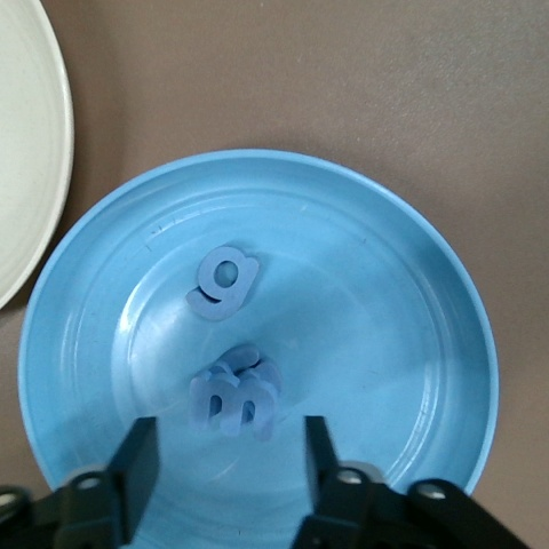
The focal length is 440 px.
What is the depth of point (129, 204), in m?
0.181
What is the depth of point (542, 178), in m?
0.187
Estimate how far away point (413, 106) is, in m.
0.187
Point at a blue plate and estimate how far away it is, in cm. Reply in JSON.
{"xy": [364, 308], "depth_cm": 19.6}
